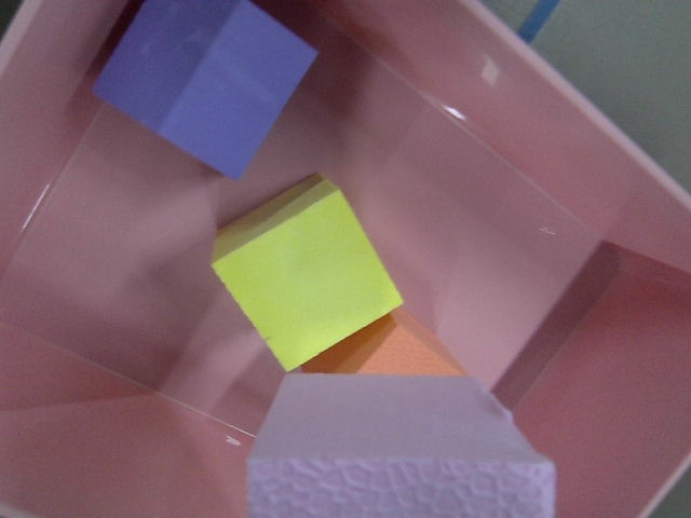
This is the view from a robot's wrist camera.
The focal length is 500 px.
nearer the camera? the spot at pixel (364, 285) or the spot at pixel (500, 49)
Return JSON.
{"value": "spot at pixel (500, 49)"}

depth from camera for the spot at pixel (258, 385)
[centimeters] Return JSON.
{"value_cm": 29.7}

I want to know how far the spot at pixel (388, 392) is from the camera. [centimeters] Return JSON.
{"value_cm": 10.7}

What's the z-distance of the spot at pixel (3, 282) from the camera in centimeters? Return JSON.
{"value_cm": 25.3}

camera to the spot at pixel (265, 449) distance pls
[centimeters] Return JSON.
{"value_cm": 8.0}

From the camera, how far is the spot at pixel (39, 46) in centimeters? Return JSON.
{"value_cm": 15.3}

